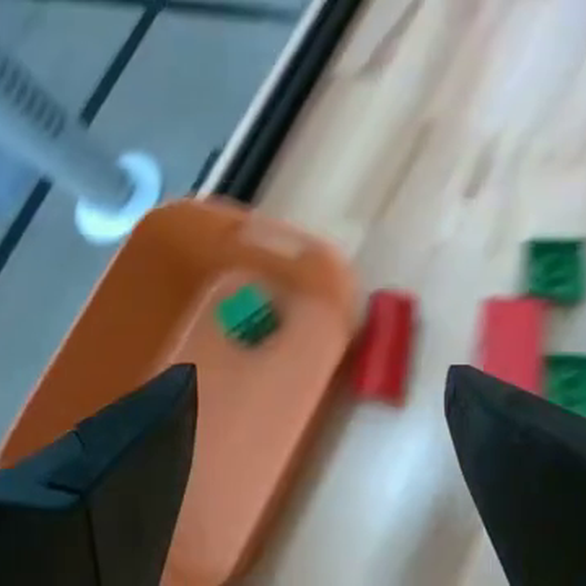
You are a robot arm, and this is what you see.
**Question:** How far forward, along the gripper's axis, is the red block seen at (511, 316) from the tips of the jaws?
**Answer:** Around 15.9 cm

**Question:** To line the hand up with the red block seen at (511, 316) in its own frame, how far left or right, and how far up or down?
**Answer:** 11.1 cm right, then 4.8 cm down

